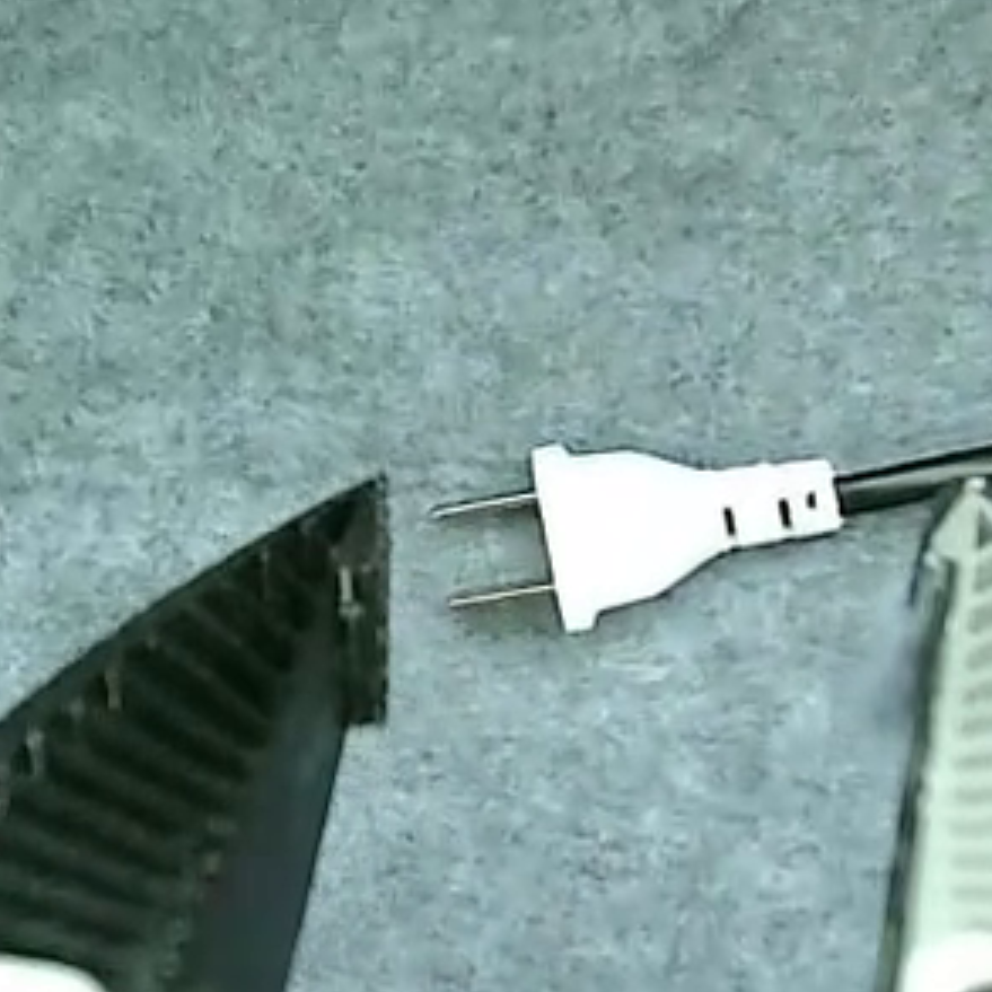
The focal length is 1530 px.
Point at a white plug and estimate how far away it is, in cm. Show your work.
Location: (634, 519)
Opposite edges: (611, 453), (666, 591)
Size in the image = sqrt((666 - 611)**2 + (591 - 453)**2) = 149 px
Real size ~ 1.9 cm
Depth = focal length * real size / size in the image = 1530 * 1.9 / 149 = 19.5 cm
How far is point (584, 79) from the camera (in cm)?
19.9
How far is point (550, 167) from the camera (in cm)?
20.1
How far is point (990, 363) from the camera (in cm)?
19.6
